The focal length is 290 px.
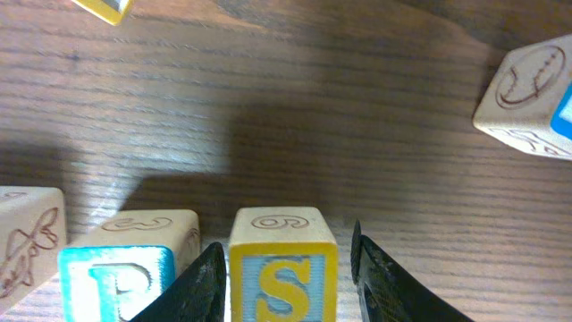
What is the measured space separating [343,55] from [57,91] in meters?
0.098

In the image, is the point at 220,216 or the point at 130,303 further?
the point at 220,216

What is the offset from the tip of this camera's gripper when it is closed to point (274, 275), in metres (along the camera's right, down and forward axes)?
(-0.002, -0.004, -0.017)

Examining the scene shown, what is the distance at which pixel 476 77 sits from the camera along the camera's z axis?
10.4cm

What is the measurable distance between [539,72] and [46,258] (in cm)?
16.4

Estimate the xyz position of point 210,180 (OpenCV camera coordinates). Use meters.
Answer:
(-0.026, 0.007, 0.104)

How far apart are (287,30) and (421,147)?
0.064 m

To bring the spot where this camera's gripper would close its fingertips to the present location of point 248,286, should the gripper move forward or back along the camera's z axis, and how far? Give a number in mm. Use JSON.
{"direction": "back", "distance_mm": 17}

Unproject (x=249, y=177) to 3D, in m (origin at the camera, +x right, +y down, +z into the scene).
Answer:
(-0.012, 0.006, 0.104)

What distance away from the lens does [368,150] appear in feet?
0.347

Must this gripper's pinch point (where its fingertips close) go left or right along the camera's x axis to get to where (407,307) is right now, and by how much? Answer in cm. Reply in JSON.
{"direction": "right", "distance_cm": 2.5}

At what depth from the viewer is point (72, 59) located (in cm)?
9.5

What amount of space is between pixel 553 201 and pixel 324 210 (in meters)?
0.091

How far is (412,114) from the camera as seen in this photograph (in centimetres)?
10.5

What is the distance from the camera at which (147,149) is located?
0.101 m

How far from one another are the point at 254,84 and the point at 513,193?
0.107 m

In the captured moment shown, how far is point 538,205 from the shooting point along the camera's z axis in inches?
4.44

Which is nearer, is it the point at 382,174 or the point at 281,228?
the point at 281,228

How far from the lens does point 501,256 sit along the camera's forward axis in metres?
0.115

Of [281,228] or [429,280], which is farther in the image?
[429,280]

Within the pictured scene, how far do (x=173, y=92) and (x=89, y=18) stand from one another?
0.035 metres

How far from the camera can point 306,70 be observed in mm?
100

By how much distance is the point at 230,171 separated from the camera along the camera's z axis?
10.4cm

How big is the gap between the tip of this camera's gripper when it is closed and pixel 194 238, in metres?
0.031

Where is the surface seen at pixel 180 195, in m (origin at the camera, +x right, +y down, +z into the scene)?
(-0.037, 0.013, 0.104)
